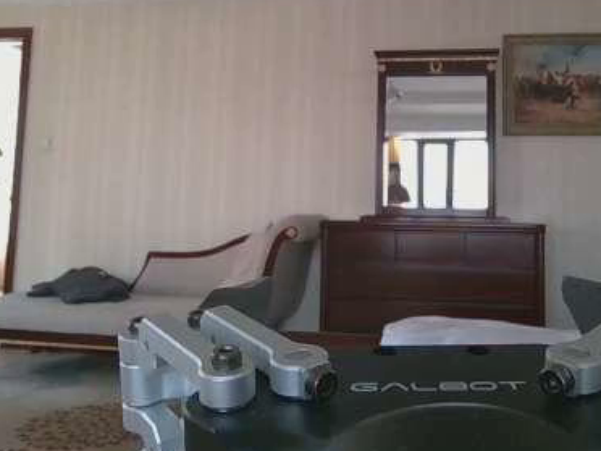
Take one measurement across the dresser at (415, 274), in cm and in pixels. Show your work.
Real span ≈ 111.8 cm
Endpoints: (322, 274), (543, 274)
Span in the image = 543 − 322 = 221 px
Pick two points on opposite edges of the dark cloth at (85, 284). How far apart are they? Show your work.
Real span ≈ 52.1 cm
Endpoints: (32, 287), (124, 283)
Span in the image = √((124 − 32)² + (287 − 283)²) = 92 px
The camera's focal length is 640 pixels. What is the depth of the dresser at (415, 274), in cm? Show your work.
Depth = focal length × real span / span in the image = 640 × 111.8 / 221 = 323.8 cm
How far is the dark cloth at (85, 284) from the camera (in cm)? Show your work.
Depth = focal length × real span / span in the image = 640 × 52.1 / 92 = 362.4 cm
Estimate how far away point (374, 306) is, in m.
3.24
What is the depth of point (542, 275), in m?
3.16
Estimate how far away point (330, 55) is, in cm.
387.6
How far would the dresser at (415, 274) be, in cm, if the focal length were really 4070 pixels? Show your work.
Depth = focal length × real span / span in the image = 4070 × 111.8 / 221 = 2058.9 cm
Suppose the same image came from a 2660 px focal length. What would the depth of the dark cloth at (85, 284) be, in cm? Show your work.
Depth = focal length × real span / span in the image = 2660 × 52.1 / 92 = 1506.4 cm
